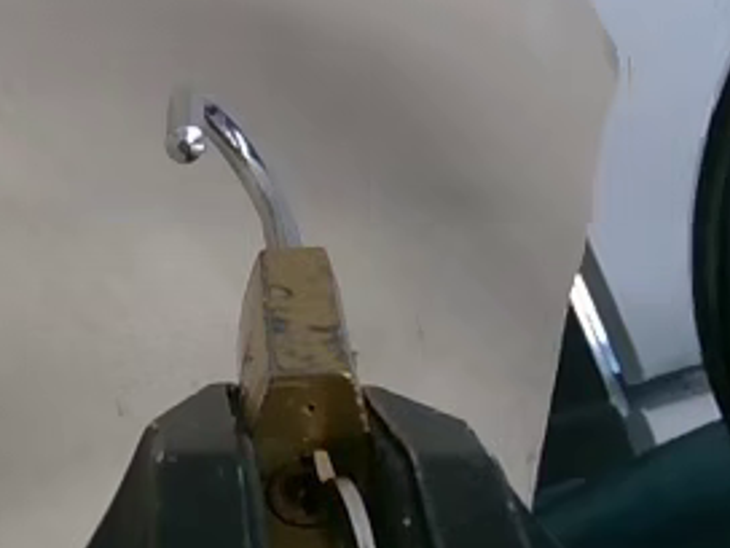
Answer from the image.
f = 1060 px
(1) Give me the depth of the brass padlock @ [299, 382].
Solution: Looks like 8.9 cm.
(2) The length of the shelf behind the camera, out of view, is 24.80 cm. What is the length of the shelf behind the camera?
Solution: The shelf behind the camera is 24.80 cm long.
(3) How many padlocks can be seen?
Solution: Just one.
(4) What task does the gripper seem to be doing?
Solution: It seems to be handling a padlock, perhaps unlocking it with a key.
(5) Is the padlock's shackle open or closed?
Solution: The shackle is open.
